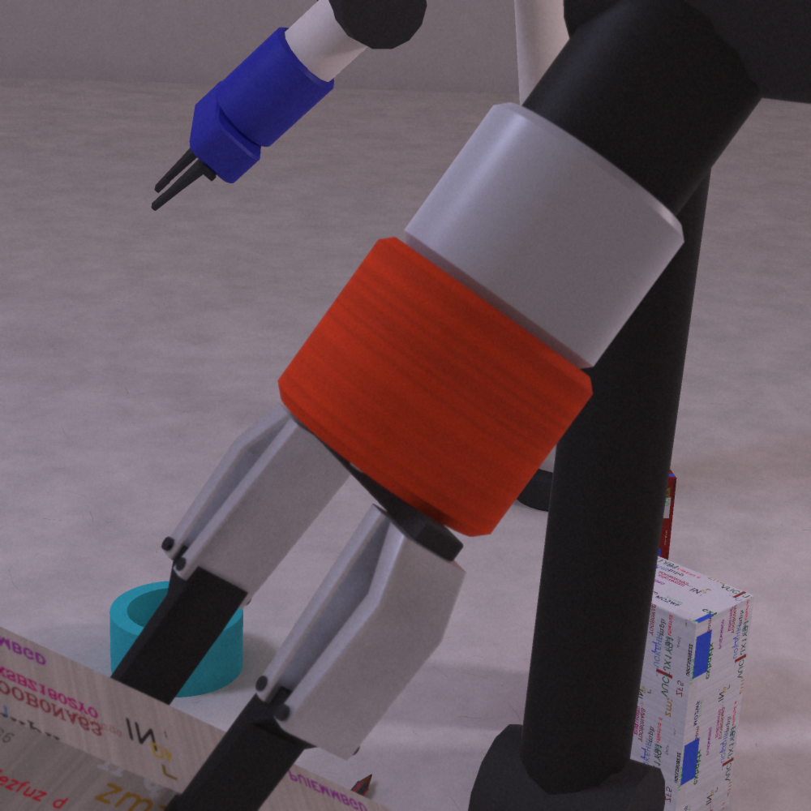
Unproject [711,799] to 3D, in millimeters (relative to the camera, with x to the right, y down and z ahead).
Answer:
(207, 266, 1160)

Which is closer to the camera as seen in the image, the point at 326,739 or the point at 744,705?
the point at 326,739

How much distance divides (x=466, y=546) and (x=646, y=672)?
45.9 cm

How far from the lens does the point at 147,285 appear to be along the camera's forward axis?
7.634 ft

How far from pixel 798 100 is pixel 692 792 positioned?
2.440 ft

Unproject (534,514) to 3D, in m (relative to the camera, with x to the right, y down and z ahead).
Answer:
(0.124, 0.104, 1.642)

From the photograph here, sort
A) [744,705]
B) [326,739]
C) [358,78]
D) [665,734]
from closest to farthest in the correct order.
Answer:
[326,739] → [665,734] → [744,705] → [358,78]

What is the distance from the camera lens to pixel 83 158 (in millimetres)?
3073

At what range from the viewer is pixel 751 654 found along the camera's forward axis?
1.392 metres

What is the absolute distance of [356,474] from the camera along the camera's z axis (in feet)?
1.628

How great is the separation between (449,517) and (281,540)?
0.268 ft

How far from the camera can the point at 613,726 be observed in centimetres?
83.1

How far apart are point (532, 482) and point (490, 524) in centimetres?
116.0

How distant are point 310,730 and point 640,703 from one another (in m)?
0.705

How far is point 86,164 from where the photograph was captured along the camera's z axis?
302.9cm

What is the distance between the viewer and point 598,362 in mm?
787

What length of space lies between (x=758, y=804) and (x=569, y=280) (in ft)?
2.639

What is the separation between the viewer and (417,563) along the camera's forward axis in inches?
18.04

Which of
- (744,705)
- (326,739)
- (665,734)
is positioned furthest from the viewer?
(744,705)

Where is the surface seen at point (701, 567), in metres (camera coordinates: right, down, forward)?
(0.267, 0.146, 1.545)

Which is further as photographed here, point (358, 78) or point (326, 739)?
point (358, 78)

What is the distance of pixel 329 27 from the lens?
1.359 meters

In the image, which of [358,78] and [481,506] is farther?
[358,78]
